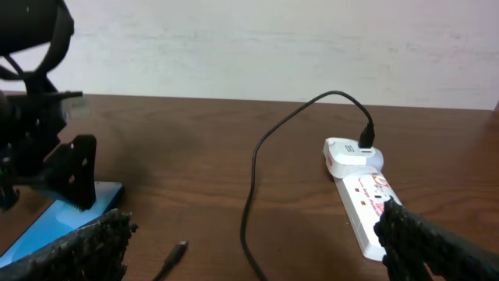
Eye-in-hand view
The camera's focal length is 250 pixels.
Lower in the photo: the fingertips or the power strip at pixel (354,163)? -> The fingertips.
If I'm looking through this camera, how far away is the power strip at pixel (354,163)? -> Approximately 12.8 inches.
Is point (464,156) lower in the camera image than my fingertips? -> No.
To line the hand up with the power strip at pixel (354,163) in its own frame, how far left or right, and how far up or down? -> 5.4 inches to the right, then 3.7 inches down.
